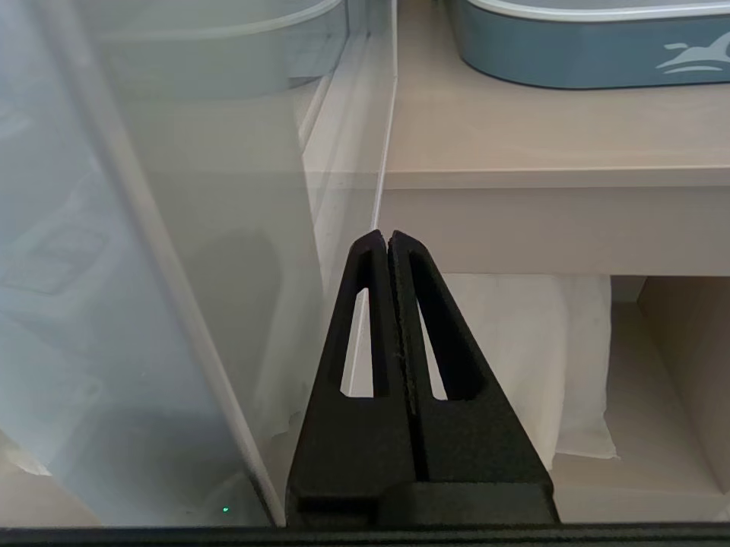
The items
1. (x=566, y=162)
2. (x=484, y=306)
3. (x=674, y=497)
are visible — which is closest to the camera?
(x=566, y=162)

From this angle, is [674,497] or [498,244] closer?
[498,244]

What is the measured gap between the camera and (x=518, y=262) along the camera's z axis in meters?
0.39

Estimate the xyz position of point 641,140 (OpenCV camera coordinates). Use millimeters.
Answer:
(193, -93, 353)

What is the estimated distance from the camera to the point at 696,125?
363 millimetres

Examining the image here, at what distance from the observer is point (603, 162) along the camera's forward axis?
33.4 cm

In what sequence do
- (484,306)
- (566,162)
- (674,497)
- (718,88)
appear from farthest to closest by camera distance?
(674,497), (484,306), (718,88), (566,162)

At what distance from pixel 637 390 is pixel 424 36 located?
1.978ft

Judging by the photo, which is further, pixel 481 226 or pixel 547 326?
pixel 547 326

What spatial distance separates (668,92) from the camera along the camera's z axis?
1.326 feet

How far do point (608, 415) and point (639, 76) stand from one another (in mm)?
515

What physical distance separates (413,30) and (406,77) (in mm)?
122

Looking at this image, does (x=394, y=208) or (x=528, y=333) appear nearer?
(x=394, y=208)

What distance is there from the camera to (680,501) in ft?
2.21

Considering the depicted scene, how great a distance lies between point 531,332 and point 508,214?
0.26m

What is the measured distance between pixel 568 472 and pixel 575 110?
508 millimetres

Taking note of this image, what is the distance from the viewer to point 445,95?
1.380ft

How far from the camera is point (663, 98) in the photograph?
1.305ft

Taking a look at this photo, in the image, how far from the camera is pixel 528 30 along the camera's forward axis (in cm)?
40.0

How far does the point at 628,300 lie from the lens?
2.841 feet

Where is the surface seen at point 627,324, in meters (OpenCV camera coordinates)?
(0.437, 0.086, 0.840)

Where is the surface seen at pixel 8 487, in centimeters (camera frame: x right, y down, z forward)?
(-61.6, 37.0, 82.2)

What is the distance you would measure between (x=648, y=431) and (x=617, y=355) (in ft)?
0.42
